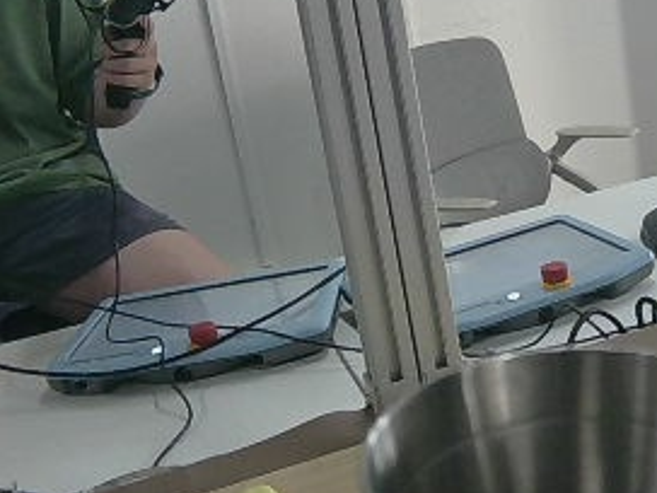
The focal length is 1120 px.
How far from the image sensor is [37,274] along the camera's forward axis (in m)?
1.612

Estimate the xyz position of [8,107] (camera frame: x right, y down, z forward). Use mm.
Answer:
(-452, -200, 1694)

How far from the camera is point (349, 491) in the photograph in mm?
646

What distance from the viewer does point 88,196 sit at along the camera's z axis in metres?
1.665

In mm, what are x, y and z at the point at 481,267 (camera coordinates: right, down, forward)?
(170, 23, 1244)

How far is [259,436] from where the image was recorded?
1.022 meters

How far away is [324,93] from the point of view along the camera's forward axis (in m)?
0.697

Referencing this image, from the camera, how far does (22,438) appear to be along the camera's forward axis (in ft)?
3.682

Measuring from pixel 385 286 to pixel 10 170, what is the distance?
1077mm

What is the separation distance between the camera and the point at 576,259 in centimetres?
120.3

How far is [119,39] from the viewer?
1459 millimetres

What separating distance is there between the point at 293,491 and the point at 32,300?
103.5 cm

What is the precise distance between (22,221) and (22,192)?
0.045 meters

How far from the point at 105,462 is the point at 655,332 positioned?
0.502m

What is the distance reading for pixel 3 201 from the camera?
1.665m

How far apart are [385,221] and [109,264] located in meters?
0.925

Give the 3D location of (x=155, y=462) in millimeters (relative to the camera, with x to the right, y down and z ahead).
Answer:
(-146, 186, 1006)
